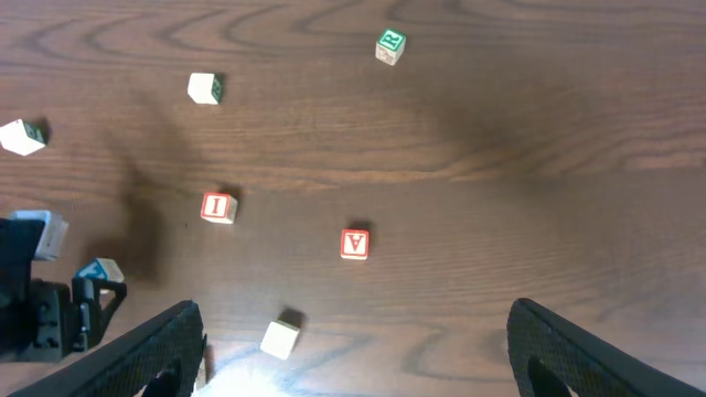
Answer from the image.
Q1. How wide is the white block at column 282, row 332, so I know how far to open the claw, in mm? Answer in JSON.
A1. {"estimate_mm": 32}

